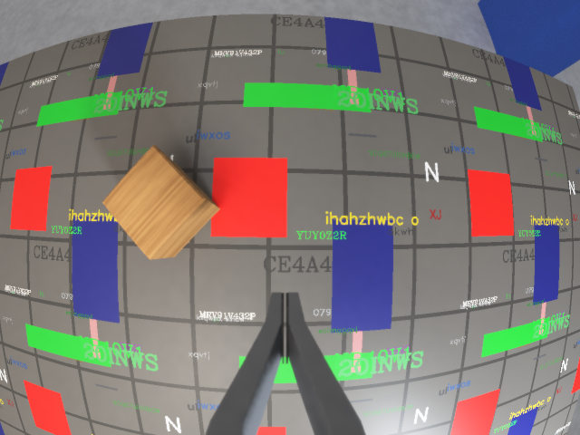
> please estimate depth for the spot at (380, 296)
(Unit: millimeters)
Approx. 203 millimetres.
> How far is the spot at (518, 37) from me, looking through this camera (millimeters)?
Approx. 956 millimetres.
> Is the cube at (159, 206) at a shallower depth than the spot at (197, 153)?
Yep.
